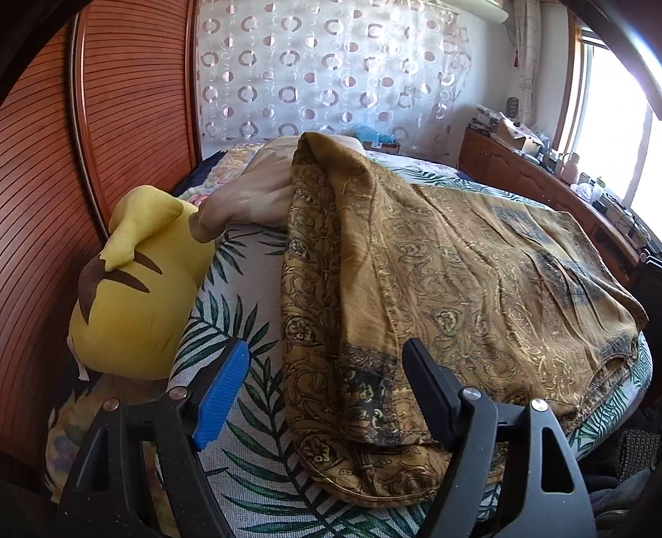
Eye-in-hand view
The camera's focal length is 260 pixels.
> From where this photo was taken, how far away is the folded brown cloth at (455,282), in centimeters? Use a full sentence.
The folded brown cloth at (455,282) sits 17.4 centimeters from the camera.
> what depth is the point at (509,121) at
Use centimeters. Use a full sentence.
Measured from the camera, the point at (509,121) is 125.1 centimeters away.
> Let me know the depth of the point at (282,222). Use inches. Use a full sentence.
From the lens, the point at (282,222) is about 8.6 inches away.
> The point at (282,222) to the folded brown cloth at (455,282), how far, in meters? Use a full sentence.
distance from the point at (282,222) to the folded brown cloth at (455,282) is roughly 0.150 meters
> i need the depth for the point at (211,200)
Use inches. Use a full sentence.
The point at (211,200) sits 8.8 inches from the camera.
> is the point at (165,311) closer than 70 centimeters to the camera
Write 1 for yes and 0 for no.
1
